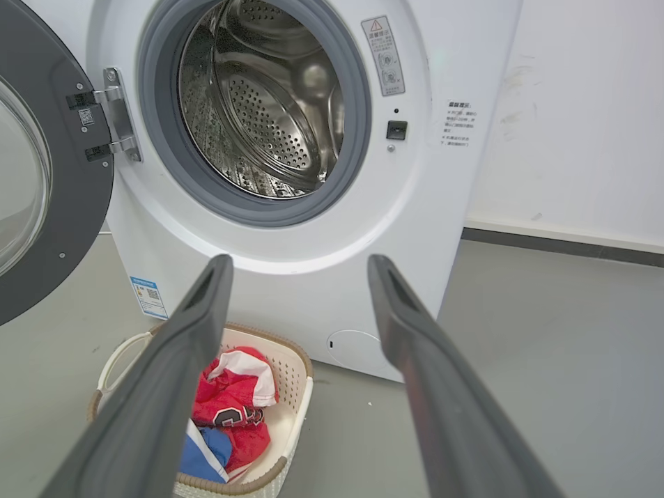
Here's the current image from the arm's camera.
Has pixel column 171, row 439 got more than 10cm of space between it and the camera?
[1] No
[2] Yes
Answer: 1
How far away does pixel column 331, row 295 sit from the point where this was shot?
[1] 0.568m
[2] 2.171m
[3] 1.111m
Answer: 1
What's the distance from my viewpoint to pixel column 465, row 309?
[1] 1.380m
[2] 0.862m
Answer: 2
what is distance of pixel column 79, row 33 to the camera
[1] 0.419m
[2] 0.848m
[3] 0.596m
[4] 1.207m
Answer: 1
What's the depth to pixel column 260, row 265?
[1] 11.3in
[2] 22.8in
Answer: 2
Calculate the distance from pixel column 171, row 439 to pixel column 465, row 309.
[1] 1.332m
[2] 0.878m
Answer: 2
